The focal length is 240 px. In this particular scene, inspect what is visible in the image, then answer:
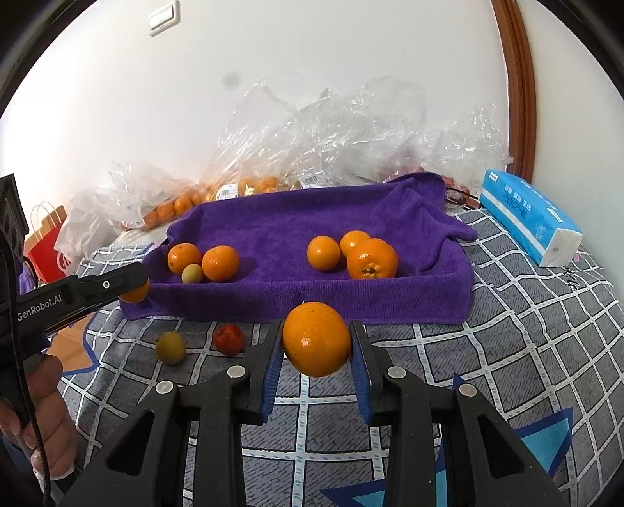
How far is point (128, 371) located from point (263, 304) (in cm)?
14.4

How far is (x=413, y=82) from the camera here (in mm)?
348

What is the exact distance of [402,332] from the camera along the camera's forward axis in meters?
0.166

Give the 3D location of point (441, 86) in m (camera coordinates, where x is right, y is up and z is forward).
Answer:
(0.258, 0.369, 0.342)

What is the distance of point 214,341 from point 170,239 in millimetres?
177

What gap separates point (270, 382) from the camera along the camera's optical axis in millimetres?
76

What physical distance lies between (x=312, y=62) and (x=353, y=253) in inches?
16.12

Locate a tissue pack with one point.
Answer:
[530, 218]

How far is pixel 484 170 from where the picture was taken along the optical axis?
35.4 cm

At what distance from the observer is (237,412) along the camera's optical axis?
0.063m

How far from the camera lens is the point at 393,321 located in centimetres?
17.1

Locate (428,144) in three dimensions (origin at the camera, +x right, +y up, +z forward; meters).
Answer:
(0.220, 0.239, 0.393)

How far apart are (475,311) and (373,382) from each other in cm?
14.6

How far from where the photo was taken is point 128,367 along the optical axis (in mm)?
152

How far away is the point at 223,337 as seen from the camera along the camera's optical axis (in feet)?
0.535

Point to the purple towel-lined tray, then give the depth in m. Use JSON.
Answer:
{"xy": [390, 296], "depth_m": 0.165}

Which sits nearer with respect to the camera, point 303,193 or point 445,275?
point 445,275

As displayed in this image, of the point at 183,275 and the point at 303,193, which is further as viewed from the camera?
the point at 303,193

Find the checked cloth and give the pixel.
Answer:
[527, 351]

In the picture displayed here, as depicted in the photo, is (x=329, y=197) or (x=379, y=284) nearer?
(x=379, y=284)
